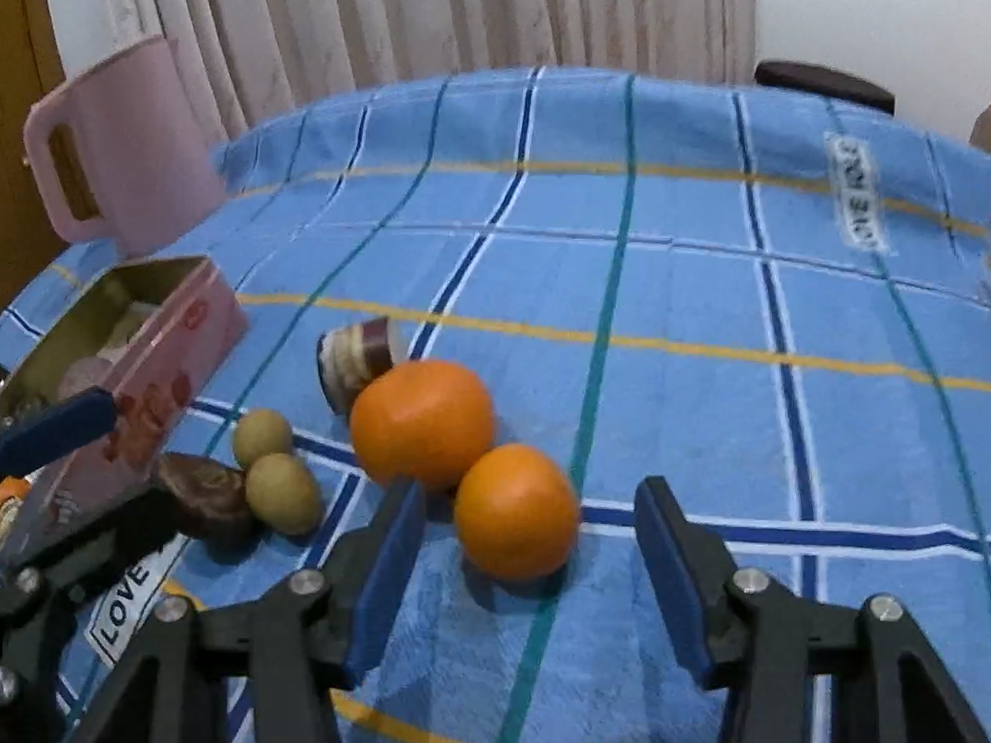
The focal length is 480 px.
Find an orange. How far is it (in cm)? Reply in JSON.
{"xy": [517, 515], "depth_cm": 11.7}
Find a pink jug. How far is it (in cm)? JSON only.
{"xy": [140, 142], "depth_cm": 30.8}
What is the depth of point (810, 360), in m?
0.172
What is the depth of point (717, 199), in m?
0.268
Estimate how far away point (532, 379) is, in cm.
18.6
